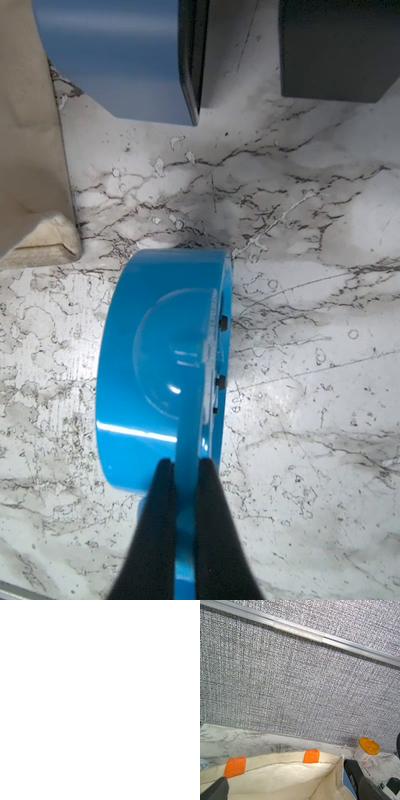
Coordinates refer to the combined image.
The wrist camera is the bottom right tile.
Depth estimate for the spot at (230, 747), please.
Roughly 52.7 cm
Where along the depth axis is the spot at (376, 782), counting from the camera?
Roughly 61.1 cm
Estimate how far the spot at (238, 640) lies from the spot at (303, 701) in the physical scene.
Roughly 37.5 cm
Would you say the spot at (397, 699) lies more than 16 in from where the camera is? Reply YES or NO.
YES
